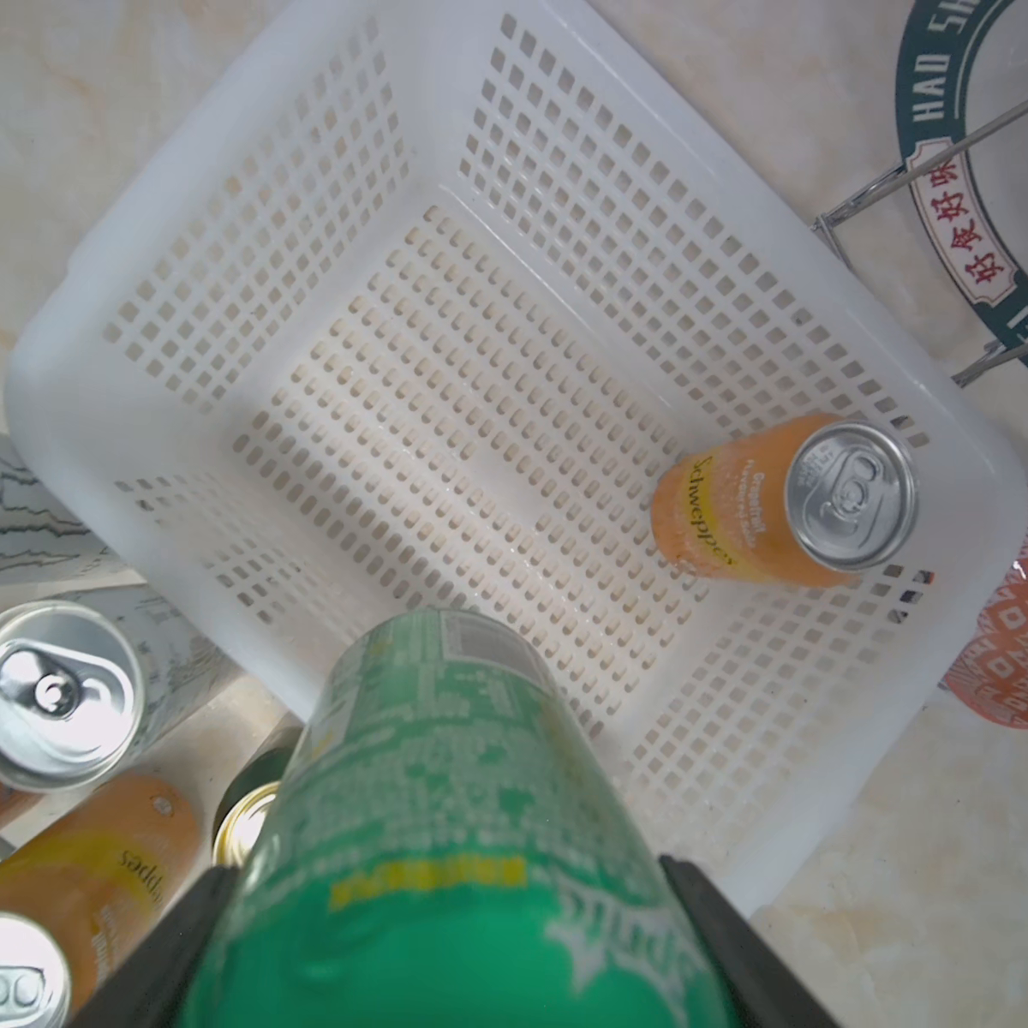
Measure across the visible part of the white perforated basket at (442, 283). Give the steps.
Physical size: about 35.5 cm
Edge pixels: (178, 130), (889, 746)
Apparent size = sqrt((889 - 178)^2 + (746 - 130)^2) = 941 px
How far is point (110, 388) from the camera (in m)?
0.224
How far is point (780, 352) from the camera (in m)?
0.269
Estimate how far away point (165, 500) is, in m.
0.235
